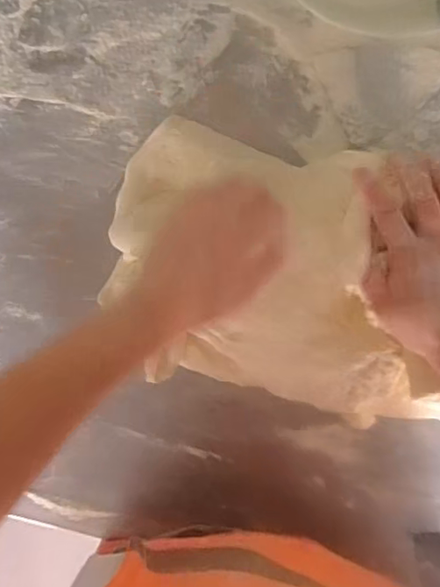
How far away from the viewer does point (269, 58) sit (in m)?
0.486

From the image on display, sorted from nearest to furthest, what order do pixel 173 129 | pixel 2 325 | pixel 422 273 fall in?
pixel 422 273
pixel 173 129
pixel 2 325

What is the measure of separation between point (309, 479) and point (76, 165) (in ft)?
1.252

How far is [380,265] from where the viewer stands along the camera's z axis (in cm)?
41.5

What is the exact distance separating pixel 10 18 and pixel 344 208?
377mm

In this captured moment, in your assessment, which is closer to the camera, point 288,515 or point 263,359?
point 263,359

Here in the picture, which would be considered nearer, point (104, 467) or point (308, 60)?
point (308, 60)

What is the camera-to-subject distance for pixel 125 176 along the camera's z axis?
19.72 inches

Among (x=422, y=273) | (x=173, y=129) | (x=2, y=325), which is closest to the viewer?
(x=422, y=273)

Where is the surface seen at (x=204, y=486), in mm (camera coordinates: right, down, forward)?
(-17, 184, 564)

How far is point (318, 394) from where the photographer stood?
0.479 metres

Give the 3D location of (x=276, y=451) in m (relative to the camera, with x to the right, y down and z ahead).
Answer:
(0.053, 0.146, 0.550)

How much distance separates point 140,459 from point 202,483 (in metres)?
0.065

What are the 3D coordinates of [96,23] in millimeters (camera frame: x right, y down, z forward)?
(-123, -270, 482)

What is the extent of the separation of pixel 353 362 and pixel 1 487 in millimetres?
278

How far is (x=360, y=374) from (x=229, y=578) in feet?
0.747

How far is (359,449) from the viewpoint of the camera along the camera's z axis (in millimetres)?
546

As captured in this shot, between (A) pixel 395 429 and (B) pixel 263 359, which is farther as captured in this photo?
(A) pixel 395 429

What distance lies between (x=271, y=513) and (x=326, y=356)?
0.193m

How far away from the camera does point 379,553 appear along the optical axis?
56.2cm

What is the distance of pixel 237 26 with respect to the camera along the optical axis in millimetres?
482

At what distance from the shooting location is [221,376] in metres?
0.526

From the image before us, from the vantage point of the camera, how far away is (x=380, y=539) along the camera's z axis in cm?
56.2
